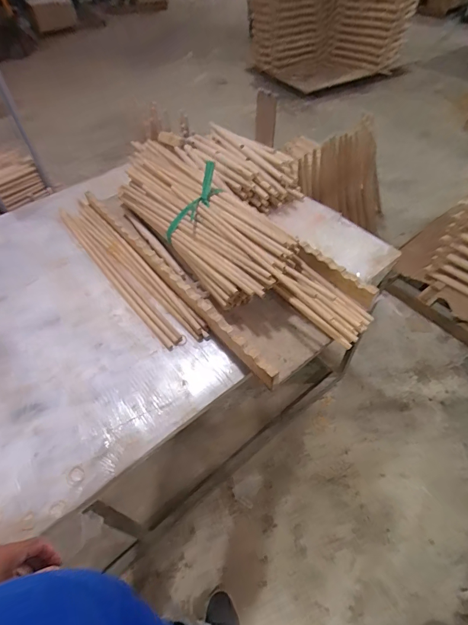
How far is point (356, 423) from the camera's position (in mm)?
1502

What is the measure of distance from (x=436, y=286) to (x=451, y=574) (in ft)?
4.049

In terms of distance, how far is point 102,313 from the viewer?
916 mm

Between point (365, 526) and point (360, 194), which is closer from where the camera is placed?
point (365, 526)

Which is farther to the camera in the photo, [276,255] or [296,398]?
[296,398]

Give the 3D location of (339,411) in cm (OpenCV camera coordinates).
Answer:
(46.0, 43.4, 154.0)

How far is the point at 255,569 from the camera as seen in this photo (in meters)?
1.202

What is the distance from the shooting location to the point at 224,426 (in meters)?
1.528

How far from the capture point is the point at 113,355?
84.3 cm

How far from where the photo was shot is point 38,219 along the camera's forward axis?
1.144 metres

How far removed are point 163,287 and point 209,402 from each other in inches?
13.30

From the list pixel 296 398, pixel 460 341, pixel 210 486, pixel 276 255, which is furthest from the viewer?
pixel 460 341

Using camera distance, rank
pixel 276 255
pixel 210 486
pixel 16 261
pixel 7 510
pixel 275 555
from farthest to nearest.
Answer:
pixel 210 486 → pixel 275 555 → pixel 16 261 → pixel 276 255 → pixel 7 510

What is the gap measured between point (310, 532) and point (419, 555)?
14.34 inches

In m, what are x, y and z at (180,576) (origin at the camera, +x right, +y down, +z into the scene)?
(-0.182, 0.892, 1.193)

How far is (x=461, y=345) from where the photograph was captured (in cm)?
170.5

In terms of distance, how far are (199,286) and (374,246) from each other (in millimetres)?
523

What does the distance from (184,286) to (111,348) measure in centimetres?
23.4

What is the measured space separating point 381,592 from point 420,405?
72.5 centimetres

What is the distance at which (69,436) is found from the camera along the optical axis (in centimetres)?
71.5

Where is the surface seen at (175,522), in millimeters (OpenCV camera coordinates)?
(-215, 764, 1285)

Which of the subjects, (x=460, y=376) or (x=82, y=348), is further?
(x=460, y=376)

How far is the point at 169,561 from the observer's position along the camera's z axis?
121.8 centimetres
